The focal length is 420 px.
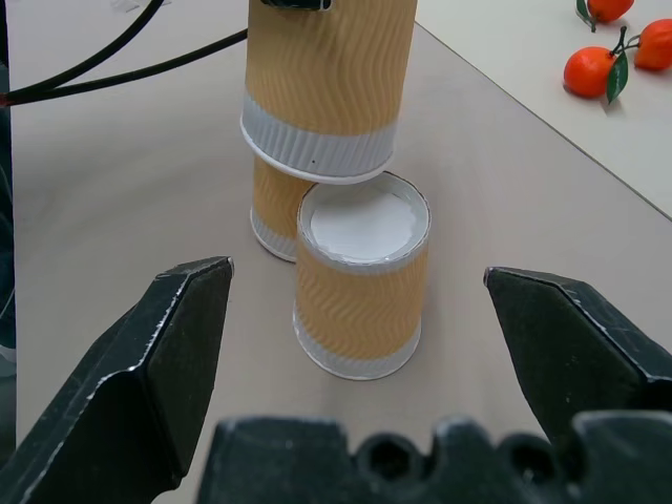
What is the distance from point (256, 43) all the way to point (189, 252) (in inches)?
5.61

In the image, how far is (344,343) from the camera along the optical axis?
186 mm

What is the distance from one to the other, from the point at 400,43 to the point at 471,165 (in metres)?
0.180

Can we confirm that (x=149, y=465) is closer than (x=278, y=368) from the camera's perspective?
Yes

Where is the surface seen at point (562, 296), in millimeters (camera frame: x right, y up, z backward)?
(41, -8, -73)

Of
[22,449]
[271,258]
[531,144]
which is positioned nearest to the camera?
[22,449]

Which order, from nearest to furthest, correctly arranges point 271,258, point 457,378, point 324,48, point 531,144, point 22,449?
point 22,449, point 324,48, point 457,378, point 271,258, point 531,144

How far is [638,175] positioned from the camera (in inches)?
12.02

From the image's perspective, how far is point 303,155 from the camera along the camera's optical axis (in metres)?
0.169

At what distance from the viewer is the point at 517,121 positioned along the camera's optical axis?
1.140ft

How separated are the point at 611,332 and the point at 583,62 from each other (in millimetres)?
376

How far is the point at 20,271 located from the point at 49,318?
1.73 inches

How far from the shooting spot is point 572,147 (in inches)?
12.87

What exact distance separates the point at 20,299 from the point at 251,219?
0.457 ft

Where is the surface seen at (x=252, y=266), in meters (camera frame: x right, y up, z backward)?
(-0.048, -0.009, -0.254)

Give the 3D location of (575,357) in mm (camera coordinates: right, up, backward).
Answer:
(41, -18, -69)

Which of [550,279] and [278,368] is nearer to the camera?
[550,279]

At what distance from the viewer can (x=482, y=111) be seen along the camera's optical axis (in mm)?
356

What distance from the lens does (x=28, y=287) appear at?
0.241 m

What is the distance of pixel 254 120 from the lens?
17.8 cm

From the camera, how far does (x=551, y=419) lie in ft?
0.250

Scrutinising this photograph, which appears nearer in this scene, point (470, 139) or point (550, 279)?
point (550, 279)
